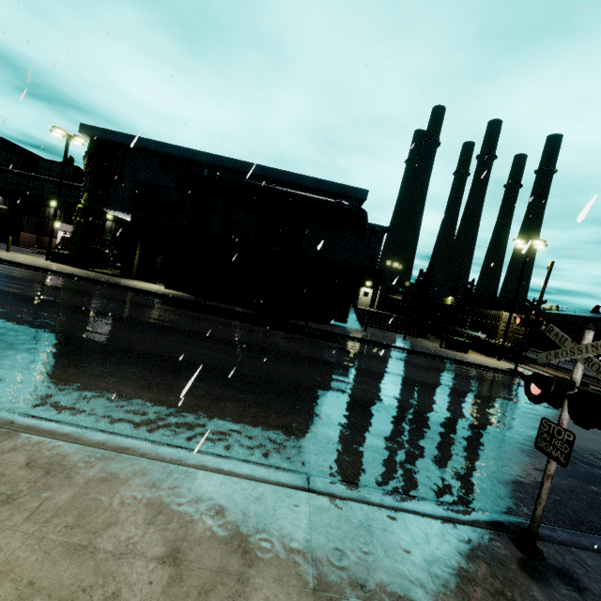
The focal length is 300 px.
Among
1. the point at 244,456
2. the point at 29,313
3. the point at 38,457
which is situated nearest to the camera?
the point at 38,457

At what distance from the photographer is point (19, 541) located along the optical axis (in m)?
2.53

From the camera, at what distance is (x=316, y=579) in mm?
2771

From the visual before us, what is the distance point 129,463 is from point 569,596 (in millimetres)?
5147

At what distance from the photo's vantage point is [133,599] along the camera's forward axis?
2.29m

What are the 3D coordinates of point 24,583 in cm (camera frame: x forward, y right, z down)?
(224, -205, 211)

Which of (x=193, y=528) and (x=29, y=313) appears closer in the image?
(x=193, y=528)

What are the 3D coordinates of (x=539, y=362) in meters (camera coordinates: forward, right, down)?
(4.10, 3.26, 0.85)

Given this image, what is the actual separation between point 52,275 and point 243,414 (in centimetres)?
1932

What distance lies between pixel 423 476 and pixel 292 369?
544cm

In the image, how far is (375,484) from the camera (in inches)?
191

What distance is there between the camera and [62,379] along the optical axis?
19.6ft

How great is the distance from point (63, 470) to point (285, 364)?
24.7 ft

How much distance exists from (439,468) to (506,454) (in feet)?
8.56

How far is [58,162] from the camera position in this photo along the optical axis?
35.1m

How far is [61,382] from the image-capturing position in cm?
584

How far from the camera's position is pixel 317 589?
2688mm

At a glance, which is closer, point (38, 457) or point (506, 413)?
point (38, 457)

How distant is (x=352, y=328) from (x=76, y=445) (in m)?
21.9

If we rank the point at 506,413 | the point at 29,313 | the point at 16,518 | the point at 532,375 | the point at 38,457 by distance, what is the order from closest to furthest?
the point at 16,518, the point at 38,457, the point at 532,375, the point at 29,313, the point at 506,413

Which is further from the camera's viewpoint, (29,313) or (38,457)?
(29,313)

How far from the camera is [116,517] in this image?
294cm

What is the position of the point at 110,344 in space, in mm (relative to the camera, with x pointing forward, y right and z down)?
(8641, -5468, 1256)
